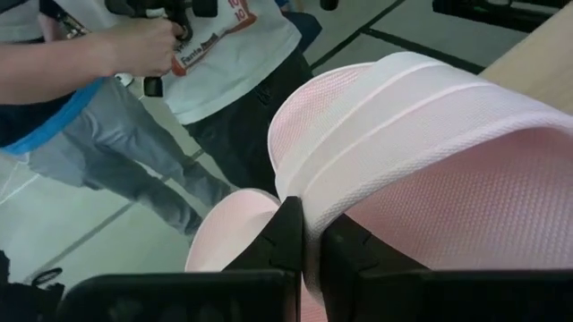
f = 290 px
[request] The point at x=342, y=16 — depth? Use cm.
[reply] About 234.4 cm.
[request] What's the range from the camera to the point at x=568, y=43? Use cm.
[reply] About 19.6 cm.
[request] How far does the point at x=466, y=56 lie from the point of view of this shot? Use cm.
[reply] About 148.1 cm.
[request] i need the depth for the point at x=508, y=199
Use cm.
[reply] About 12.1 cm.
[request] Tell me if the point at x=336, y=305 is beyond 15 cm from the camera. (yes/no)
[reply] No.
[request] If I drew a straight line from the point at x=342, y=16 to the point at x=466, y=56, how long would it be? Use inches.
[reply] About 46.0 in.
